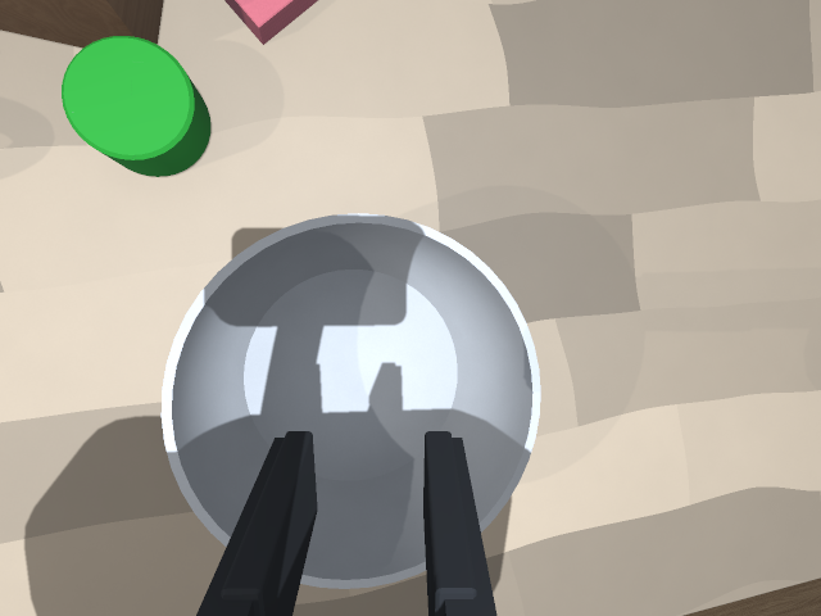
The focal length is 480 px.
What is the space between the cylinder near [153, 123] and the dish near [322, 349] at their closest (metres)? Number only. 0.053
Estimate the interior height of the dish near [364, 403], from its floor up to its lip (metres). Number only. 0.054
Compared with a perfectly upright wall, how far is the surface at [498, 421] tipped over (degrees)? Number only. 11
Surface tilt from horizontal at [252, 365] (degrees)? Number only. 1
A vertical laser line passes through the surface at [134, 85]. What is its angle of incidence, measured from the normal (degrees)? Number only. 0
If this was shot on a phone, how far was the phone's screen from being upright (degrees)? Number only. 80
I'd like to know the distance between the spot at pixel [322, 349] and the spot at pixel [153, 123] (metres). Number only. 0.110
